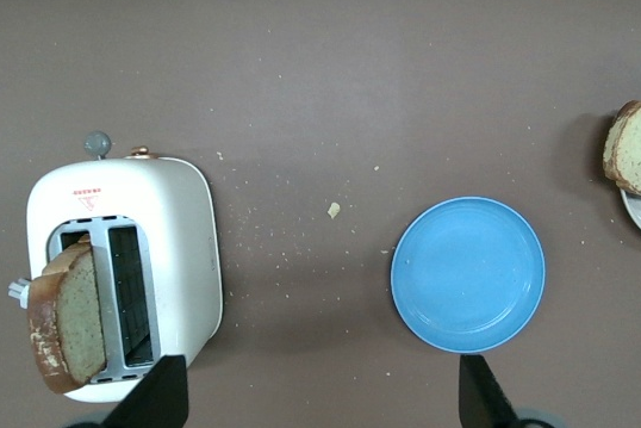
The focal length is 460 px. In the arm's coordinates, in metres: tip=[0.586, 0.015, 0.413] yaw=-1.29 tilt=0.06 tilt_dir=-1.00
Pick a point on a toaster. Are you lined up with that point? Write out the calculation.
Toaster: at (142, 205)
Where the gripper would land: (327, 216)
Offset right in the picture: about -0.164 m
Offset up in the picture: about 0.035 m
Picture right, in the arm's axes = (cos(yaw), sin(yaw)) = (cos(-1.29), sin(-1.29)) = (0.277, -0.961)
Picture up, in the arm's axes = (-sin(yaw), cos(yaw)) = (0.961, 0.277)
Move = offset right * picture right + offset up * picture up = -0.164 * (0.277, -0.961) + 0.035 * (0.961, 0.277) = (-0.012, 0.167) m
Target = tip + move = (0.586, 0.015) + (-0.012, 0.167) = (0.574, 0.182) m
Distance to move = sqrt((-0.012)^2 + 0.167^2) = 0.167 m
Lined up (within 0.02 m)? 0.167 >= 0.02, so no
